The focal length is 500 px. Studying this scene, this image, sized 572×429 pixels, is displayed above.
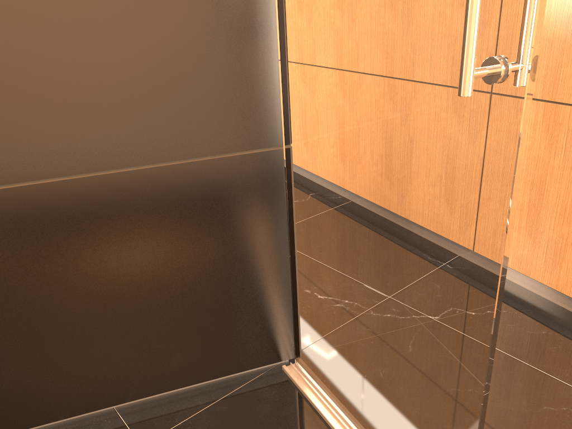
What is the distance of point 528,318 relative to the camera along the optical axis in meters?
2.25

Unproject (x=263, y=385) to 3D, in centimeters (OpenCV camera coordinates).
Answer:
(-9, 67, 194)

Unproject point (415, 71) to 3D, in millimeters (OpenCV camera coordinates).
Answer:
(270, -299, 1034)

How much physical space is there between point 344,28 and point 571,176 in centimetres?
139

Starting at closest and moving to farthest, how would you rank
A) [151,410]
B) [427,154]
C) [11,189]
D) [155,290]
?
[427,154], [11,189], [155,290], [151,410]

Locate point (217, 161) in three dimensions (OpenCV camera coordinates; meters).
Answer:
(-0.22, -0.17, 1.59)

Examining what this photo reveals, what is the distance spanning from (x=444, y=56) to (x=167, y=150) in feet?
2.92

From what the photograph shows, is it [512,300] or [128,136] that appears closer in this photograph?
[128,136]

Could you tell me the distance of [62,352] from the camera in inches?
65.5

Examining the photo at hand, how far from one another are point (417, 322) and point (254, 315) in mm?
779

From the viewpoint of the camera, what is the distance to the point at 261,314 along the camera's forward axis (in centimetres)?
187

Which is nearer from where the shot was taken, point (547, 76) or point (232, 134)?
point (232, 134)

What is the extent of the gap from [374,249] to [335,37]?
0.56 m

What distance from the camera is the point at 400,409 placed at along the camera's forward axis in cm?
139

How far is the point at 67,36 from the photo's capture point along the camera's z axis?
1331 mm

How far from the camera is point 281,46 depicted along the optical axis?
1496mm

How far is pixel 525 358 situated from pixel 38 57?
2.04 metres

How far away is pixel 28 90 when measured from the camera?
1.35 m

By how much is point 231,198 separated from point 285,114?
327 mm

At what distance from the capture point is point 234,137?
1.58 metres

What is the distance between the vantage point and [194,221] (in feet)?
5.39

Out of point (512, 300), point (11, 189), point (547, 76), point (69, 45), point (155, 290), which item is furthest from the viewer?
point (512, 300)
